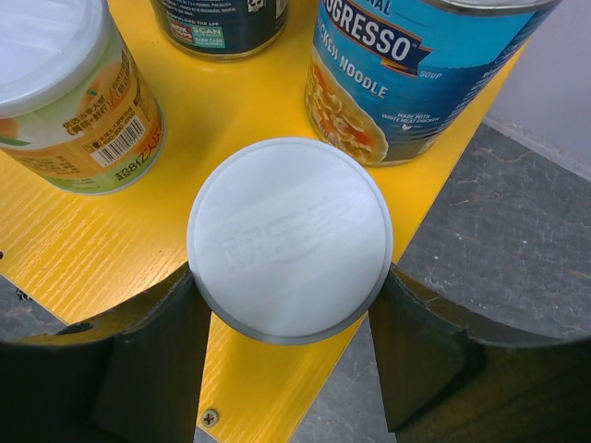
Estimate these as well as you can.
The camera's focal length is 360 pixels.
What's the difference between how far pixel (78,51) is and how far pixel (76,329) is from the camera?
Answer:
45 millimetres.
Depth check: which is nearer the camera, pixel (495,246) or pixel (331,258)?
Answer:
Pixel (331,258).
Estimate the true distance between pixel (76,329) and pixel (390,237).
Answer:
86 millimetres.
How far away from the viewer does pixel (348,257) sit?
Answer:
110 millimetres.
what is distance of pixel (390,237) to the camera
Answer:
112 millimetres.
Distance, pixel (495,246) to pixel (200,134)?
Answer:
523 millimetres.
Please estimate how far pixel (348,257) lies from pixel (331,258).
Answer:
5 millimetres.
